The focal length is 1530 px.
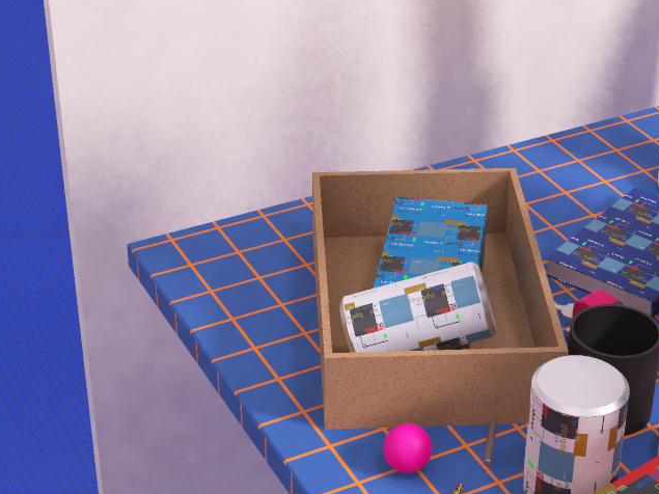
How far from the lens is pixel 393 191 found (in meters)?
1.507

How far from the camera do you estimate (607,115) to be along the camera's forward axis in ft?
6.438

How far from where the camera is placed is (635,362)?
1239 millimetres

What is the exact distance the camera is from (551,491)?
3.884 ft

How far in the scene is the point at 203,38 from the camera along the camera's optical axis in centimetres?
163.4

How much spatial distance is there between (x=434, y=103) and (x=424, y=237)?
1.450 ft

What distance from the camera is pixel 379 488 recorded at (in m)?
1.227

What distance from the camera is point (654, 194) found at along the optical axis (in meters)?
1.569

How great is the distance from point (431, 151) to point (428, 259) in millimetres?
494

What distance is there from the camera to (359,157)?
71.29 inches

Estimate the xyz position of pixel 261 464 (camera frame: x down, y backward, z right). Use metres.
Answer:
(0.282, -1.988, -0.089)

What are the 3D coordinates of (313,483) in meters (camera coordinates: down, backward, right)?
(0.190, -1.233, -0.013)

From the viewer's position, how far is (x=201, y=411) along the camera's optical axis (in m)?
1.896

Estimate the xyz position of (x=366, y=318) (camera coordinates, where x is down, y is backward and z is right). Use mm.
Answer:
(59, -1280, 31)

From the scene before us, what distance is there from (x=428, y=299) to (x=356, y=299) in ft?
0.206
